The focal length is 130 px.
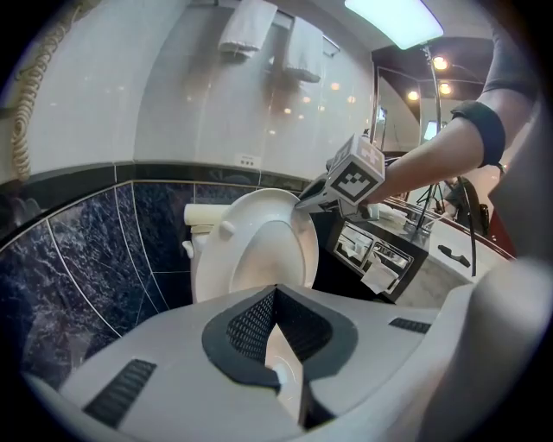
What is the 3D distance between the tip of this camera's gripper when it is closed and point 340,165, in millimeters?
165

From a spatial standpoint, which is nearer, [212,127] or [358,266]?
[212,127]

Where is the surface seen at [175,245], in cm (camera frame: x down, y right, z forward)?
(10.8, -39.6, 45.4)

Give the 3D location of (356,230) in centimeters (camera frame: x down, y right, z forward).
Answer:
(4.9, 34.4, 49.2)

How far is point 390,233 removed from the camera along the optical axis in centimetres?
36.9

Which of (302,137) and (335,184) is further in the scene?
(302,137)

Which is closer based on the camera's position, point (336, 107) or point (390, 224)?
point (336, 107)

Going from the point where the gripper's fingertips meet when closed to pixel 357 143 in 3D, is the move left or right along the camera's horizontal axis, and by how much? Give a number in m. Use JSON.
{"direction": "right", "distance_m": 0.112}

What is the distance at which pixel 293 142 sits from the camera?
0.495 meters

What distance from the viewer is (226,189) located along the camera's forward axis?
463mm

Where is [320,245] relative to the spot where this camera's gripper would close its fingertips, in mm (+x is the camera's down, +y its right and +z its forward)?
(89, 246, 562)

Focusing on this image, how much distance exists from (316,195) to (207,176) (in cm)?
36.7

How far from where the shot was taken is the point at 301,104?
43.8 centimetres

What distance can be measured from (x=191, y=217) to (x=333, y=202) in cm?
39.9

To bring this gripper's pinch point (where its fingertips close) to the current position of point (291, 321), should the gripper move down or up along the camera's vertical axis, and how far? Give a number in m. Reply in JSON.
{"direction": "down", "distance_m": 0.023}

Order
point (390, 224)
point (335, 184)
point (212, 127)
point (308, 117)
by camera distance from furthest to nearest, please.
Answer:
point (390, 224) → point (308, 117) → point (212, 127) → point (335, 184)

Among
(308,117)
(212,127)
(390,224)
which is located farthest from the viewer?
(390,224)

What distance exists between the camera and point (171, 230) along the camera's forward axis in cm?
42.6

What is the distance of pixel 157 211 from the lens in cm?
38.1

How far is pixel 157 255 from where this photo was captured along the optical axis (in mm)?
433

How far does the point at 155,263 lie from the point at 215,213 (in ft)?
1.265

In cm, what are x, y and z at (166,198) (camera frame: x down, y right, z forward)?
(-7.1, -37.6, 38.1)

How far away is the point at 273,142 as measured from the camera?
46.3 cm

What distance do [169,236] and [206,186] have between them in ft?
0.830

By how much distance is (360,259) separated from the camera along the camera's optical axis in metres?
0.467

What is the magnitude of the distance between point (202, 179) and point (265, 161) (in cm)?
24.2

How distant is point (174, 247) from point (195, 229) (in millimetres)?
196
